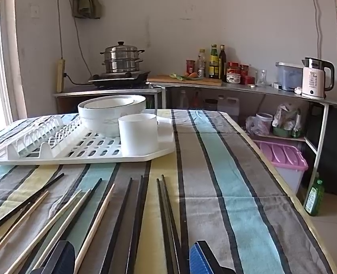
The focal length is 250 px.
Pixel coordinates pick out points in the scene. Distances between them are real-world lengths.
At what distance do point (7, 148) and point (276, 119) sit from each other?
5.283 ft

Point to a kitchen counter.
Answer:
(250, 88)

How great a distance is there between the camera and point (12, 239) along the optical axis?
21.9 cm

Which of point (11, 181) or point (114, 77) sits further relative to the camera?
point (114, 77)

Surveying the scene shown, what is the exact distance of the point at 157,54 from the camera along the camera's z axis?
1.82 metres

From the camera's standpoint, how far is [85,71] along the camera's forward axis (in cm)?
187.7

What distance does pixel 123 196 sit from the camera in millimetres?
316

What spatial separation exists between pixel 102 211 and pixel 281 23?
185.3cm

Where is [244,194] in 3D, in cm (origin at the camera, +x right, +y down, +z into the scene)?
(10.8, 7.6, 32.6)

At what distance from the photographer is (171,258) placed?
0.21 meters

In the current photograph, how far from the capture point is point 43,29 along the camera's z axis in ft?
4.45

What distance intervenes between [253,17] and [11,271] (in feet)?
6.31

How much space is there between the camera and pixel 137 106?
0.52m

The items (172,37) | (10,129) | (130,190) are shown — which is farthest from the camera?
(172,37)

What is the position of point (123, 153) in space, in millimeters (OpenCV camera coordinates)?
(-80, 29, 434)

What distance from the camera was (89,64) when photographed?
1.92m

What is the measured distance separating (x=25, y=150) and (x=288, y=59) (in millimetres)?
1778

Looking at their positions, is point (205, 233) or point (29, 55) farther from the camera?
point (29, 55)
